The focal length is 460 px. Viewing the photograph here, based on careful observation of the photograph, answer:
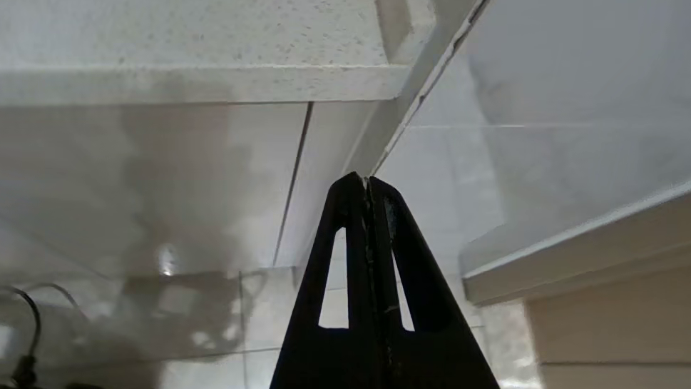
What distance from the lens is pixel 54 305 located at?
35.53 inches

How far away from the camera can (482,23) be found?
241mm

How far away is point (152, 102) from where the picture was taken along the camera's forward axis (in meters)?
0.298

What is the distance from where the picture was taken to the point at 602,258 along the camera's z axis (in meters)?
0.715

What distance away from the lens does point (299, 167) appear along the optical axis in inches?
18.30

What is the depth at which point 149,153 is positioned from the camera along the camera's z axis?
0.383 metres

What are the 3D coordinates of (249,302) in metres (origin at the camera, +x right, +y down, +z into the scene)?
(-0.206, 0.231, 0.974)

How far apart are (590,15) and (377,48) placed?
11.9 centimetres

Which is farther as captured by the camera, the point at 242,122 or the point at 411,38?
the point at 242,122

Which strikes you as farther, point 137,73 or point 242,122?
point 242,122

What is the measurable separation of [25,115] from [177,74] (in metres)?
0.113

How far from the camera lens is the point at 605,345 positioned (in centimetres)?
86.8

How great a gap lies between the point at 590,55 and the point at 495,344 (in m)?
0.894

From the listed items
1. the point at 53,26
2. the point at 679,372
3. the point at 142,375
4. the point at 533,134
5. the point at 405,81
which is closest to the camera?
the point at 53,26

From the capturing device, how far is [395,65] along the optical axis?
300mm

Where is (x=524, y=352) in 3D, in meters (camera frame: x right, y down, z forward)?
(0.403, 0.356, 1.052)

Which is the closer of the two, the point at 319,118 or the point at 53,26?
the point at 53,26

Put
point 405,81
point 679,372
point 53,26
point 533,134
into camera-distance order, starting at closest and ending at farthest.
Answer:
1. point 53,26
2. point 405,81
3. point 533,134
4. point 679,372

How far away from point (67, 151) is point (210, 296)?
0.658 metres

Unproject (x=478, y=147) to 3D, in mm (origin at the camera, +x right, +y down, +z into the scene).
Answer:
(111, -39, 399)

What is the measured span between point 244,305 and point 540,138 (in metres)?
0.743

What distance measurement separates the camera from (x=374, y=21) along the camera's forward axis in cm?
30.9

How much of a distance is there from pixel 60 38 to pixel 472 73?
0.241 meters
